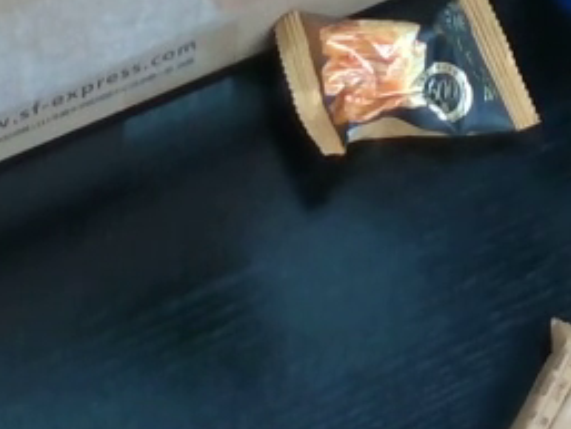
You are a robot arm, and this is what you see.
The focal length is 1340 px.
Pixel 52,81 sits 437 mm from the camera.
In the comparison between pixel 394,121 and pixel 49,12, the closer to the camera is pixel 49,12.
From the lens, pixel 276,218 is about 472 mm away.
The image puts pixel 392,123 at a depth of 484 mm.
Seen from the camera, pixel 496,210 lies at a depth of 486 mm.
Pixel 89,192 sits 468 mm from the camera.
